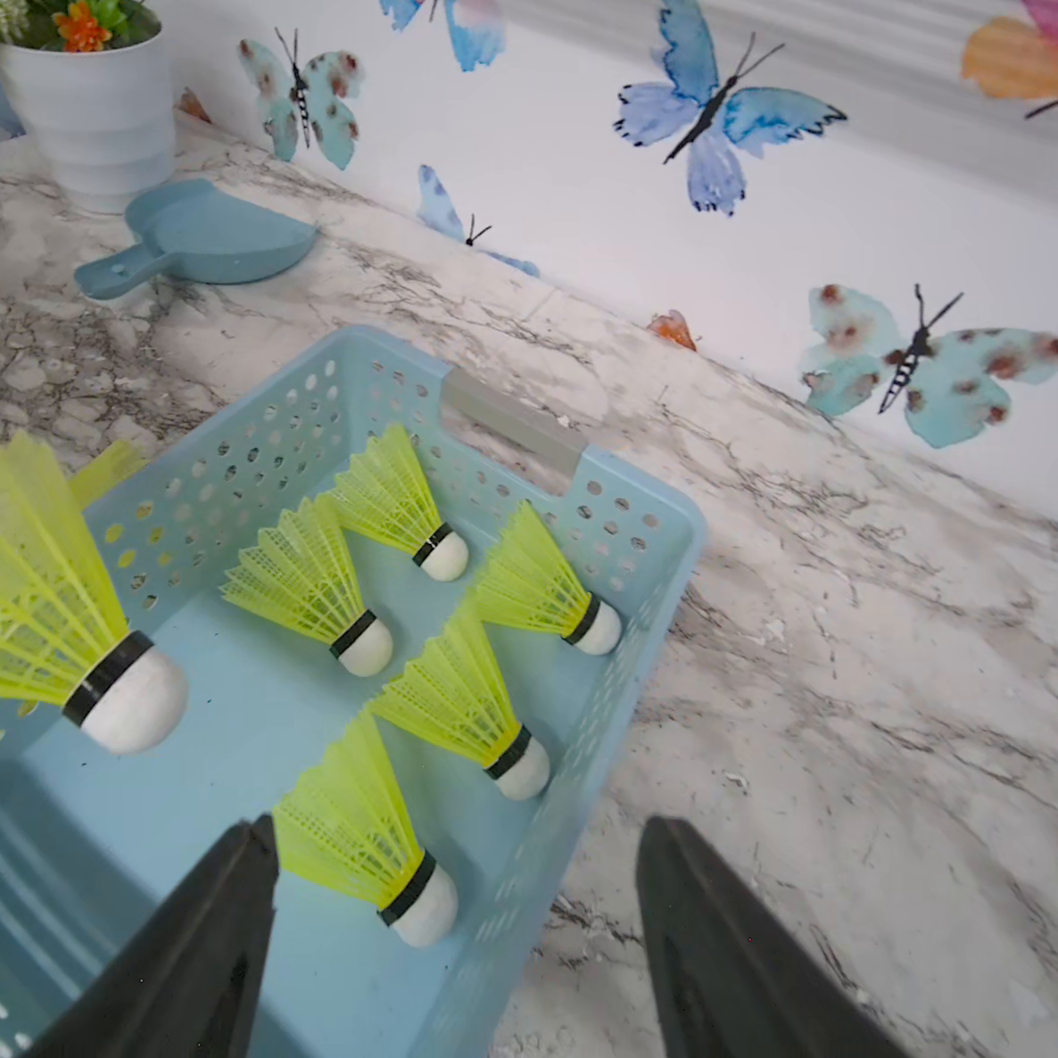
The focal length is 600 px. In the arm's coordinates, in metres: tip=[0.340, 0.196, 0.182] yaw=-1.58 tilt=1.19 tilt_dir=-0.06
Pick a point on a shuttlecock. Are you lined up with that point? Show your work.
Shuttlecock: at (5, 621)
Going straight down, the gripper lands at: (390, 987)
Gap right in the image ≈ -0.094 m
Gap up in the image ≈ 0.045 m
Image right, in the arm's axes = (cos(yaw), sin(yaw)) = (cos(-1.58), sin(-1.58)) = (-0.009, -1.000)
Image up, in the arm's axes = (-sin(yaw), cos(yaw)) = (1.000, -0.009)
Move = gap right · image right + gap up · image up = -0.094 · (-0.009, -1.000) + 0.045 · (1.000, -0.009) = (0.046, 0.094) m
New position = tip + move = (0.340, 0.196) + (0.046, 0.094) = (0.386, 0.290) m
Distance to move = √(0.046² + 0.094²) = 0.105 m
Lined up (within 0.02 m)? 0.105 ≥ 0.02, so no
